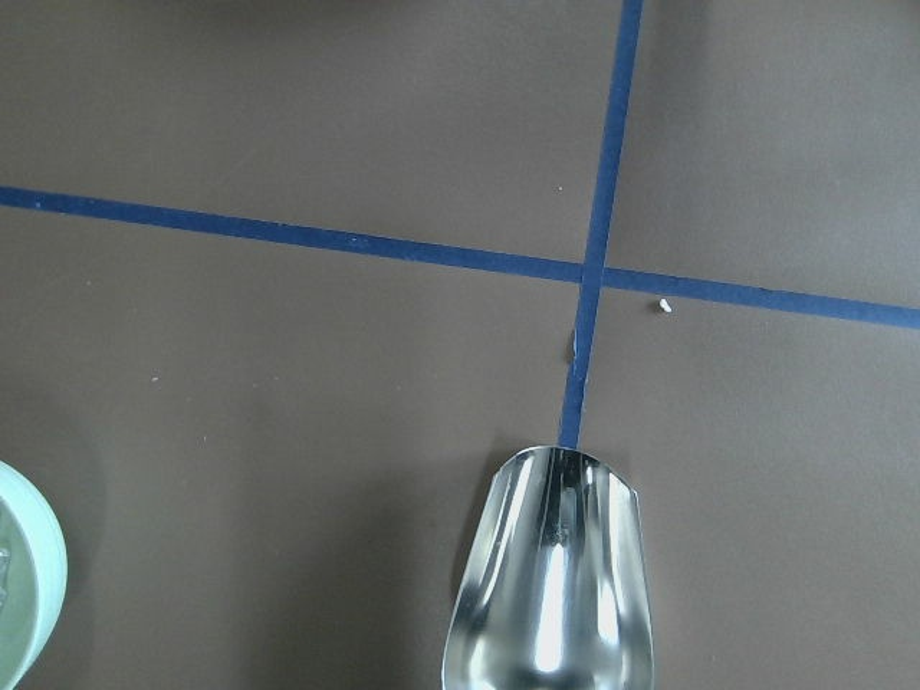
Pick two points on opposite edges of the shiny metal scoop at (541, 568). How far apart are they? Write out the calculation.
Actual span ~ 8.7 cm
Endpoints: (466, 568), (643, 568)
Span in pixels = 643 - 466 = 177 px
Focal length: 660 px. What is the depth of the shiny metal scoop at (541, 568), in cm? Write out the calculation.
Depth = focal length * actual span / span in pixels = 660 * 8.7 / 177 = 32.4 cm
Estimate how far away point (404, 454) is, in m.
0.34
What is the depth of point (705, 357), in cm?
33.8
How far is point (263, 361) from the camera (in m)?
0.34
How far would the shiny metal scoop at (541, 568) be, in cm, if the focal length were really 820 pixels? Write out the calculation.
Depth = focal length * actual span / span in pixels = 820 * 8.7 / 177 = 40.3 cm
